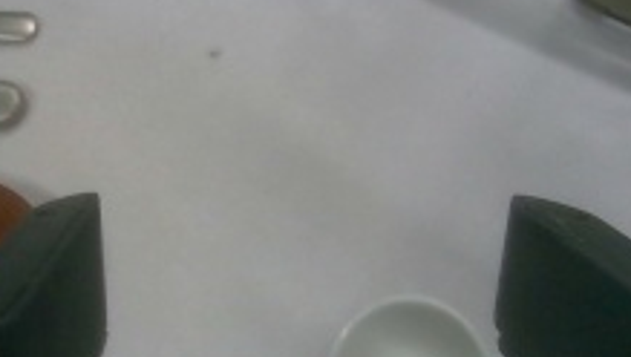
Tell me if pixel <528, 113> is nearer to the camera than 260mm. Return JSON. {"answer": true}
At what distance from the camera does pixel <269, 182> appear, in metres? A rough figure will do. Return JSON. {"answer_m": 0.20}
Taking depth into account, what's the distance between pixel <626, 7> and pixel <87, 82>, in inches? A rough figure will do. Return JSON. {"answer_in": 7}
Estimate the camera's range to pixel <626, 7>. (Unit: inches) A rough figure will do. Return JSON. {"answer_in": 8}
